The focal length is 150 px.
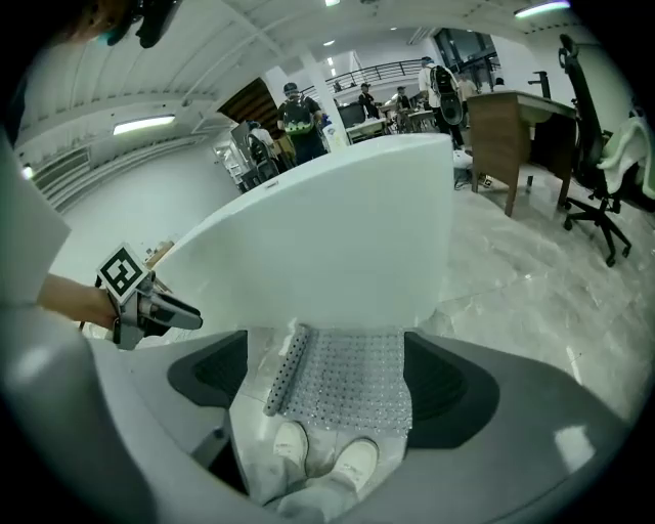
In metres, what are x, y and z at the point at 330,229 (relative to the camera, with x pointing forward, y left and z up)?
(0.339, -0.007, 0.071)

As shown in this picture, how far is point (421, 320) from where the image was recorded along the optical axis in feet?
1.459

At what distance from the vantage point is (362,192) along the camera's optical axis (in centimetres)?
27.9

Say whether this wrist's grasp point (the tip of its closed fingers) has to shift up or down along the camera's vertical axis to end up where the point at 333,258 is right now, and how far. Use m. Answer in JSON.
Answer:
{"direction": "up", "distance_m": 0.062}

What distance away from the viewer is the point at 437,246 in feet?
1.023

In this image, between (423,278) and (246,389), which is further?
(246,389)

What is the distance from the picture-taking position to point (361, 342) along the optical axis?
1.614ft

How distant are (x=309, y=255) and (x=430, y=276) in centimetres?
31.6

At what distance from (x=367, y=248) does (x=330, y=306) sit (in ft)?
0.800

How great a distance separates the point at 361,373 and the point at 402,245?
1.319ft

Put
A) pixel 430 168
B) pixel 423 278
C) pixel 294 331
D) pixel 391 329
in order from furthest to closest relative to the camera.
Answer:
pixel 294 331
pixel 391 329
pixel 423 278
pixel 430 168

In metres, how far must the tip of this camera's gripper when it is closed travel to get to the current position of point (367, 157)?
0.286

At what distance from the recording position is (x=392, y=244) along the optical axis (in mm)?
329

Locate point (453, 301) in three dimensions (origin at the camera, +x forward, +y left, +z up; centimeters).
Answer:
(42.8, -42.0, -13.0)

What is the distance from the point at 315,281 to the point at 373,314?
0.697 feet

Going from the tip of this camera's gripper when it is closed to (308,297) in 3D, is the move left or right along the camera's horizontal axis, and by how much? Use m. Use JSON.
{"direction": "left", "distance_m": 0.051}

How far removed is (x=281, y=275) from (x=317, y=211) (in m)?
0.232

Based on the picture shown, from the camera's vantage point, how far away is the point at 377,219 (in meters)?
0.304

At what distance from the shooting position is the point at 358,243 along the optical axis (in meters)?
0.345

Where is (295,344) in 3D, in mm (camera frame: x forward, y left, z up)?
(547, 119, -310)

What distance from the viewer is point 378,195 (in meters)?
0.277

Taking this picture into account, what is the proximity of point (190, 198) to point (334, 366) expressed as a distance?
4996 mm

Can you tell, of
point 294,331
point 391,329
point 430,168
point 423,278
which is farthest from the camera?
point 294,331

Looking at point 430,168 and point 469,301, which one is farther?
point 469,301

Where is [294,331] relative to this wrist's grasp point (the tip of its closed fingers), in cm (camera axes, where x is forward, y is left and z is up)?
(55.4, 13.8, -25.5)

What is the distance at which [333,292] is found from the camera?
1.491 ft

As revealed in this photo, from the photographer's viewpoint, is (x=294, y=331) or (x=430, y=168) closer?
(x=430, y=168)
